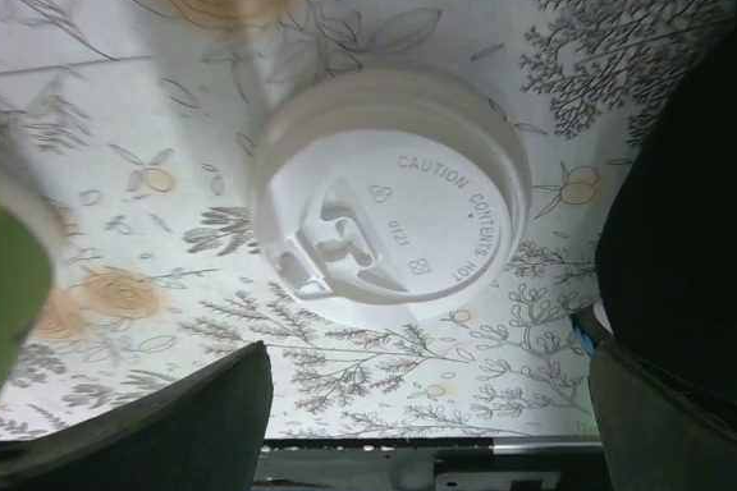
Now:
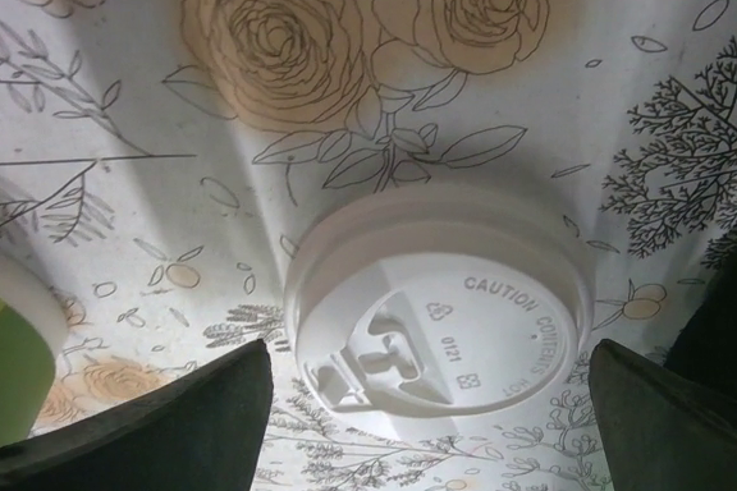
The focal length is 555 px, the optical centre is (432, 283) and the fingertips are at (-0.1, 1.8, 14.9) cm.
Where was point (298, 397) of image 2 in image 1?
[277, 301]
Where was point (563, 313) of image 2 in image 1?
[494, 191]
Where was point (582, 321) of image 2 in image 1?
[517, 203]
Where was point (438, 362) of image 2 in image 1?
[388, 247]
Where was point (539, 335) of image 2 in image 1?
[475, 214]
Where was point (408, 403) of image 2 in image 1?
[369, 292]
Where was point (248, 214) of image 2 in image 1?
[206, 113]
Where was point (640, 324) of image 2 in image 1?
[579, 209]
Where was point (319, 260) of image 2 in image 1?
[270, 151]
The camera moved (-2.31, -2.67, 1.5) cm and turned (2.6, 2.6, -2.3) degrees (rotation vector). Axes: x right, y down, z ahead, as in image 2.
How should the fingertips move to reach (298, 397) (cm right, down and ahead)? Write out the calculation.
Same point in image 1: (277, 301)
Lens distortion: small
Corrected for the turn = (277, 301) rotated by (-2.6, -2.6, 2.3) degrees = (248, 320)
Shift in y = 320 - 397 = -77 px
Pixels from centre = 320 - 283 = 37 px
Depth = (focal length * move down - pixels from centre * move ahead) / shift = (555 * (-2.67) - 37 * 1.5) / (-77) = (-1481.85 - 55.5) / (-77) = -1537.35 / (-77) = 20.0 cm
Right of the camera = (x - centre x) * depth / focal length = (298 - 432) * 20.0 / 555 = -4.8 cm
Down from the camera = (y - centre y) * depth / focal length = (397 - 283) * 20.0 / 555 = 4.1 cm
Offset = (right, down, depth) - fingertips = (-4.8, 4.1, 20.0) - (-0.1, 1.8, 14.9) = (-4.7, 2.3, 5.1) cm
Would closing now pinch that exact spot? no
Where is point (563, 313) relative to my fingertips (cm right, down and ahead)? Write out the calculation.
Same point in image 1: (494, 191)
Lens distortion: small
Corrected for the turn = (494, 191) rotated by (-2.6, -2.6, 2.3) degrees = (471, 219)
Shift in y = 219 - 313 = -94 px
Pixels from centre = 219 - 283 = -64 px
Depth = (focal length * move down - pixels from centre * move ahead) / shift = (555 * (-2.67) - (-64) * 1.5) / (-94) = (-1481.85 - (-96)) / (-94) = -1385.85 / (-94) = 14.7 cm
Right of the camera = (x - centre x) * depth / focal length = (563 - 432) * 14.7 / 555 = 3.5 cm
Down from the camera = (y - centre y) * depth / focal length = (313 - 283) * 14.7 / 555 = 0.8 cm
Offset = (right, down, depth) - fingertips = (3.5, 0.8, 14.7) - (-0.1, 1.8, 14.9) = (3.6, -1.0, -0.2) cm
Would closing now pinch that exact spot? maybe
